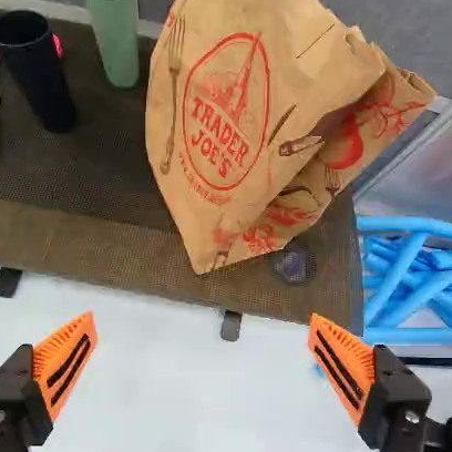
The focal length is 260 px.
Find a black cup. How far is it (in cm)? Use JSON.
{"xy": [34, 71], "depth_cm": 39.7}
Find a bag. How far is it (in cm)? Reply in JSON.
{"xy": [221, 143], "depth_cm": 36.4}
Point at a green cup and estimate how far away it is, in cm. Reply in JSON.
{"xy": [112, 33], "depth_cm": 47.0}
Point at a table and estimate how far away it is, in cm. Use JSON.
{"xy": [93, 248], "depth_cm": 44.3}
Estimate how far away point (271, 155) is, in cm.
23.0
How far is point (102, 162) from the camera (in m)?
0.504
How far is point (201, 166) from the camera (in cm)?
40.4
